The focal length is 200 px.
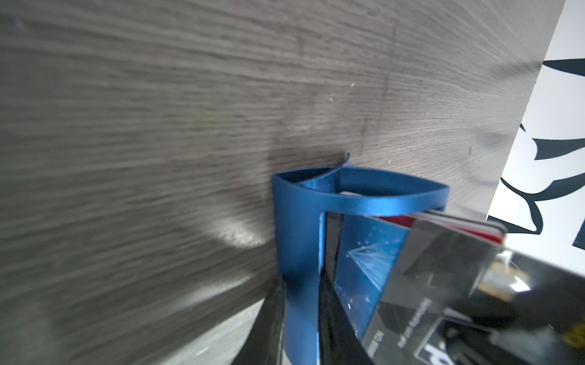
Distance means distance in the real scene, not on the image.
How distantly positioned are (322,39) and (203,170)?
62mm

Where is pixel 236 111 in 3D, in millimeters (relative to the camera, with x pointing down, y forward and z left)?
(-20, 66, 19)

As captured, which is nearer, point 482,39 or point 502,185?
point 482,39

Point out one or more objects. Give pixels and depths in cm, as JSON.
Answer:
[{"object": "blue rack", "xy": [294, 220], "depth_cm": 7.5}]

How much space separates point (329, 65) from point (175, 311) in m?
0.104

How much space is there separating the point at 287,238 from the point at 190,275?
0.036m

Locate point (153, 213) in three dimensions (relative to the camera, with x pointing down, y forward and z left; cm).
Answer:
(1.0, 6.0, 4.2)

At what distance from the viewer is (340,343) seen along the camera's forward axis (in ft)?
0.193

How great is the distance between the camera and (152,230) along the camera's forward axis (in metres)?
0.061

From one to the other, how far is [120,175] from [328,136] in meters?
0.074

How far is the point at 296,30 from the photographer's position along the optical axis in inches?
2.77

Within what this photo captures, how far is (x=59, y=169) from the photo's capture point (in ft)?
0.151

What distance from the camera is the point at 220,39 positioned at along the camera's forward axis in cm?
5.8

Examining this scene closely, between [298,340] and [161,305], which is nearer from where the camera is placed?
[161,305]

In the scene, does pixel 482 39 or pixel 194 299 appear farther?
pixel 482 39

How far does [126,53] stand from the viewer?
4.7 centimetres

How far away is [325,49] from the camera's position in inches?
3.14

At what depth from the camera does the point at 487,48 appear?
7.35 inches
